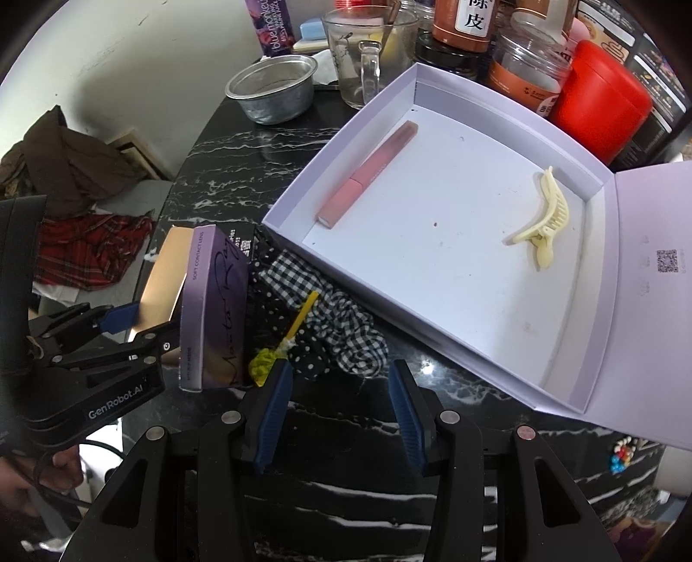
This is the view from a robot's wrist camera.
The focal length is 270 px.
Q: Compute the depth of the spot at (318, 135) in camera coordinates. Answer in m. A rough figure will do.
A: 0.23 m
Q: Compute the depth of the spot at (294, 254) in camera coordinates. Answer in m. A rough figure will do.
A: 0.16 m
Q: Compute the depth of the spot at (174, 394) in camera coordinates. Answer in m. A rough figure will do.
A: 0.18 m
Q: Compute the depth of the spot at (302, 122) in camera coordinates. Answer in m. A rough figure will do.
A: 0.24 m
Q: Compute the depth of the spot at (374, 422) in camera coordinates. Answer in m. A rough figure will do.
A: 0.16 m
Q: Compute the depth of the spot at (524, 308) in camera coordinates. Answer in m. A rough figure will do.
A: 0.16 m
